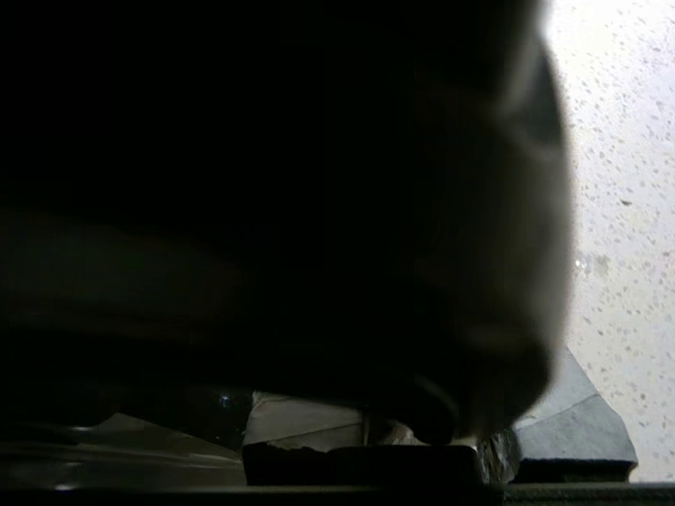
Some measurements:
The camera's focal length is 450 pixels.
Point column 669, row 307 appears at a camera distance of 20.7 centimetres.
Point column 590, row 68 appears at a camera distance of 27.3 centimetres.
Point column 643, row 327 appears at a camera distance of 20.4 centimetres.
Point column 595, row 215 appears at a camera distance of 23.1 centimetres.
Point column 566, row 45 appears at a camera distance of 28.3 centimetres.
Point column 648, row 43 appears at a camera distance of 27.8 centimetres.
